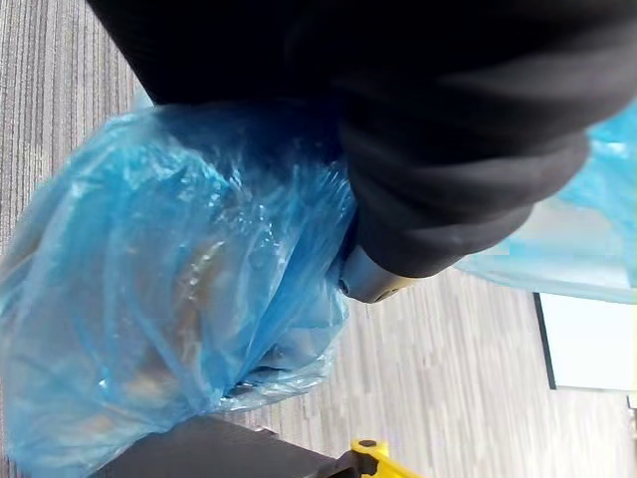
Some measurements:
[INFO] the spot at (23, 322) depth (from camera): 8.5 centimetres
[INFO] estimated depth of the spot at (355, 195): 7.6 centimetres
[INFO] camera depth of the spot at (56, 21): 58.4 centimetres
